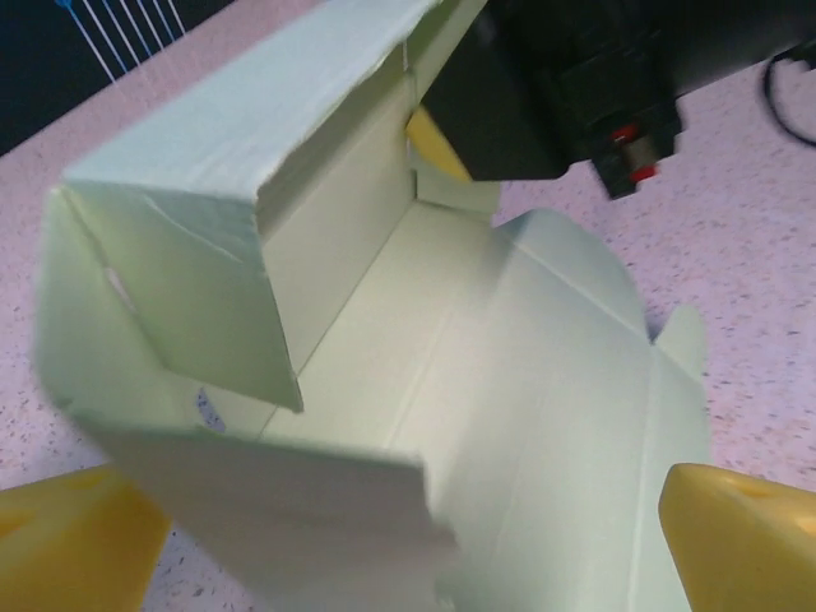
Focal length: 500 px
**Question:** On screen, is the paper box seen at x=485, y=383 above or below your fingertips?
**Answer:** Above

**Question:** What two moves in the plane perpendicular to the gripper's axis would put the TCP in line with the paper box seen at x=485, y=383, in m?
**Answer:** Right by 0.026 metres and down by 0.038 metres

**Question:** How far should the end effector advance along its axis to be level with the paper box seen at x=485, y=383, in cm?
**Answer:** Around 8.6 centimetres

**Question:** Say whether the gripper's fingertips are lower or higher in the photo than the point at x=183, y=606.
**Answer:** Higher

